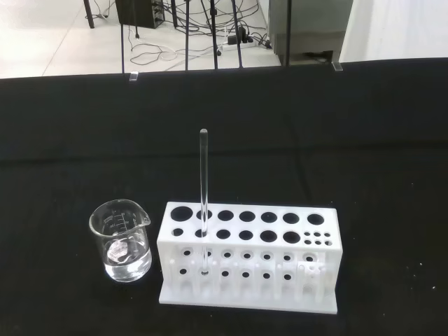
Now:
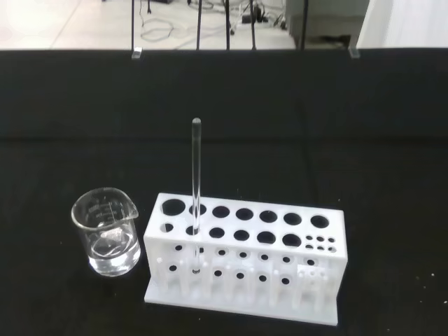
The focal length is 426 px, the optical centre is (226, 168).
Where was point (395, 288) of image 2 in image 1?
[388, 277]
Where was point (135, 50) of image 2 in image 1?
[132, 73]
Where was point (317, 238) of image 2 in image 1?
[314, 234]
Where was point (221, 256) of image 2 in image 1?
[227, 258]
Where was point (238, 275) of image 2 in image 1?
[244, 274]
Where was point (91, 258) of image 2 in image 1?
[107, 265]
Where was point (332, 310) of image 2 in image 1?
[331, 300]
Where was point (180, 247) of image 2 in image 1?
[189, 252]
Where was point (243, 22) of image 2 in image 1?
[229, 42]
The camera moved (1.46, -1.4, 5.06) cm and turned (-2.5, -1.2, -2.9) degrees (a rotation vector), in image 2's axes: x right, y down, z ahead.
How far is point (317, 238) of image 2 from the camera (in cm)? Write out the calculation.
Match in image 1: (314, 234)
Lens distortion: small
Without the rotation = (314, 234) rotated by (2.5, 1.2, 2.9) degrees = (320, 220)
Shift in y = 220 − 238 = -18 px
Pixels from centre = 220 − 168 = 52 px
Depth = (focal length × move down − pixels from centre × move ahead) / shift = (426 × (-1.4) − 52 × 5.06) / (-18) = (-596.4 − 263.12) / (-18) = -859.52 / (-18) = 47.8 cm
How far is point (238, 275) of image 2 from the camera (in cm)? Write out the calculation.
Match in image 1: (244, 274)
Lens distortion: small
Without the rotation = (244, 274) rotated by (2.5, 1.2, 2.9) degrees = (248, 256)
Shift in y = 256 − 275 = -19 px
Pixels from centre = 256 − 168 = 88 px
Depth = (focal length × move down − pixels from centre × move ahead) / shift = (426 × (-1.4) − 88 × 5.06) / (-19) = (-596.4 − 445.28) / (-19) = -1041.68 / (-19) = 54.8 cm
